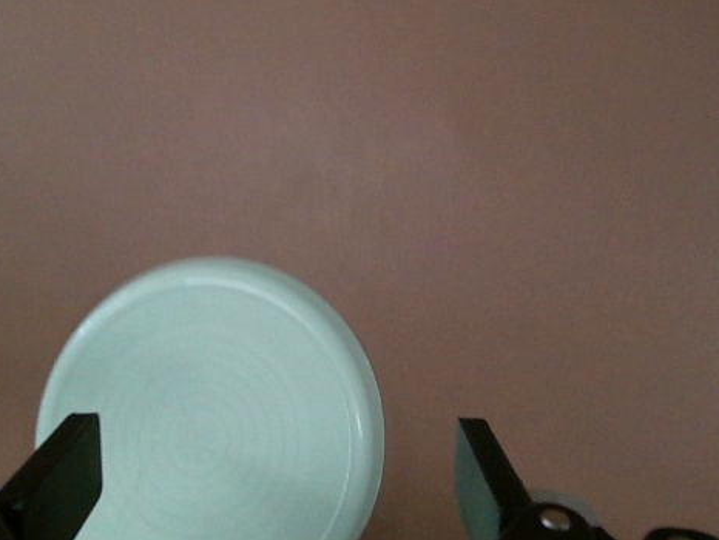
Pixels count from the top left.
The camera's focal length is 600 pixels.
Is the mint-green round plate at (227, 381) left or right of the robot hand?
left
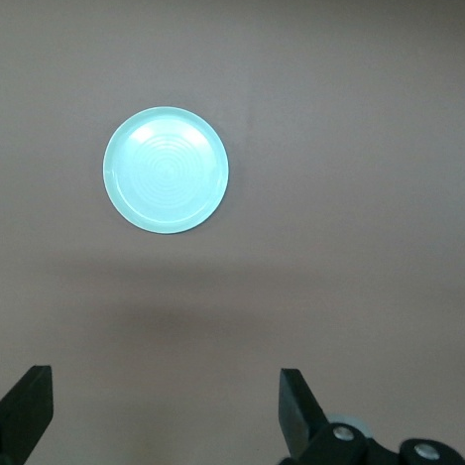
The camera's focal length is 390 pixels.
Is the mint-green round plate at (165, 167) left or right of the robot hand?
left
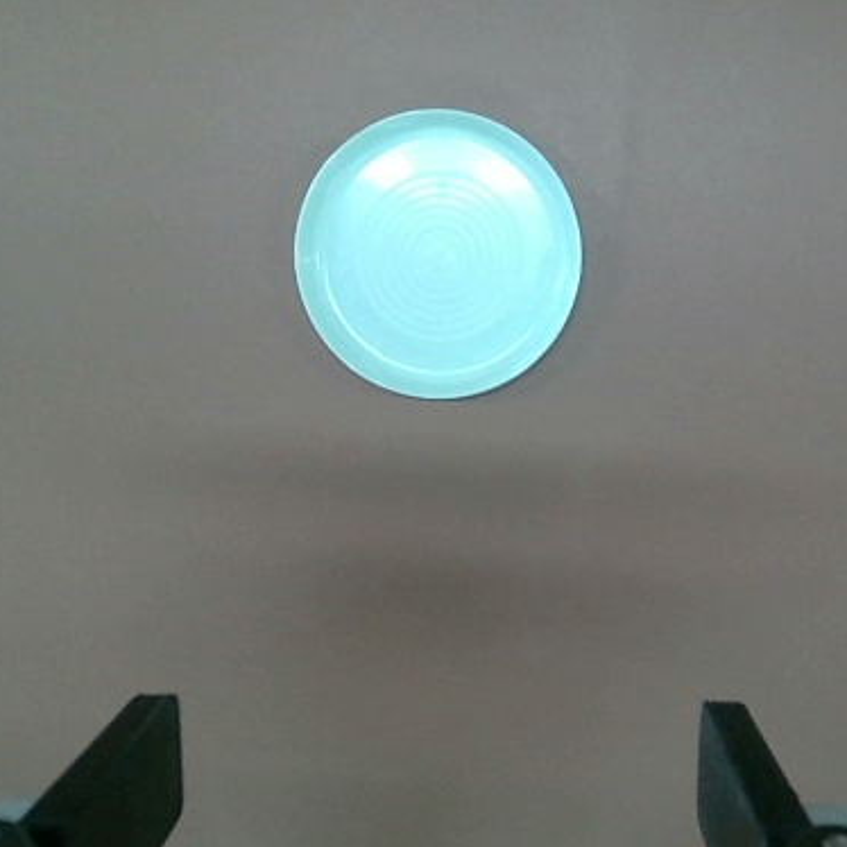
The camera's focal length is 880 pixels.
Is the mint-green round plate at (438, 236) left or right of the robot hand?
left
